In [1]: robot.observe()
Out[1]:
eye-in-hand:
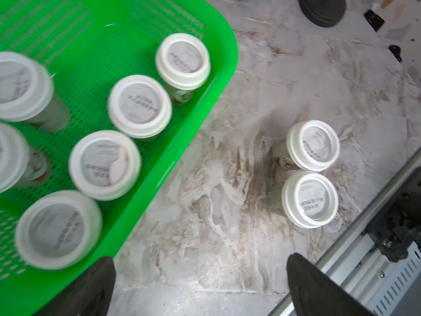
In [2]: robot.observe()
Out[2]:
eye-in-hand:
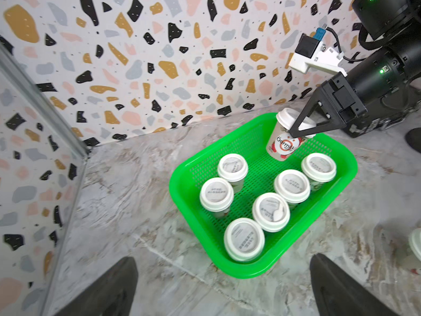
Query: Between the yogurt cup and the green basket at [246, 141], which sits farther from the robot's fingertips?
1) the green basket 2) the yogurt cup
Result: 1
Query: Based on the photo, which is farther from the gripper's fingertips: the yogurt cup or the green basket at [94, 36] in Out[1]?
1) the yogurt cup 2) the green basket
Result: 2
